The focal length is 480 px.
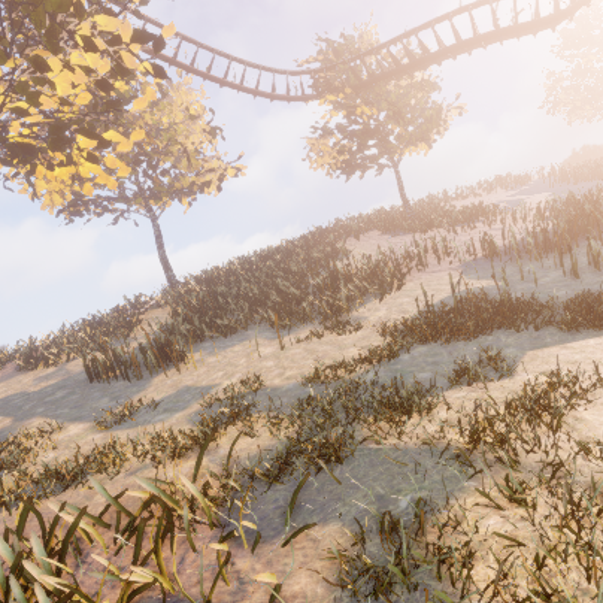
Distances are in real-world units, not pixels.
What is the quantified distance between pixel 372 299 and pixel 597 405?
10.9 m

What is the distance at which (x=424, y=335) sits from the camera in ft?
34.1

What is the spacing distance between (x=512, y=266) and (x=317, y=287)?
7.50 m

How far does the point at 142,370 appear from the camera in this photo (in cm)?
1619

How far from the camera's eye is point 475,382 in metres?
7.65

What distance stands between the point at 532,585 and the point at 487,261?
14558 millimetres

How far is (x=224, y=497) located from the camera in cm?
627

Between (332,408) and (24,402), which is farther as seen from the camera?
(24,402)

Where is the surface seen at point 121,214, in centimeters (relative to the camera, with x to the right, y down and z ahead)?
(-1060, -529, 3073)

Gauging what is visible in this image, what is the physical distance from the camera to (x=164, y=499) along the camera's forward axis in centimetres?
610

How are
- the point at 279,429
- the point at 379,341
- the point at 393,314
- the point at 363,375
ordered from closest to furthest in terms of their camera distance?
the point at 279,429 < the point at 363,375 < the point at 379,341 < the point at 393,314

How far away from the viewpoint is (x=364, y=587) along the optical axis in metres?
4.00

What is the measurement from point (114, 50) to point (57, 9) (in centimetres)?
178

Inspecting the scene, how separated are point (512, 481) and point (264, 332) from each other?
12670 millimetres

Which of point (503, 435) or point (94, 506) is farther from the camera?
point (94, 506)

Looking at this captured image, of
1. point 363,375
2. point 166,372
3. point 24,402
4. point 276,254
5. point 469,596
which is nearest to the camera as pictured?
point 469,596

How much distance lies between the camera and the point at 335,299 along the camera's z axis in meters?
15.6

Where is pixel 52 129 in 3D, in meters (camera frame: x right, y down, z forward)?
(-7.20, -5.11, 15.32)

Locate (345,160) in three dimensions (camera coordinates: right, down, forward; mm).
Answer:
(2885, -8734, 29457)

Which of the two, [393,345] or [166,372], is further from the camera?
[166,372]

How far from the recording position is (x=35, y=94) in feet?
42.0

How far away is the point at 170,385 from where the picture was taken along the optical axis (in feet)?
44.0

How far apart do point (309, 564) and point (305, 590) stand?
12.9 inches
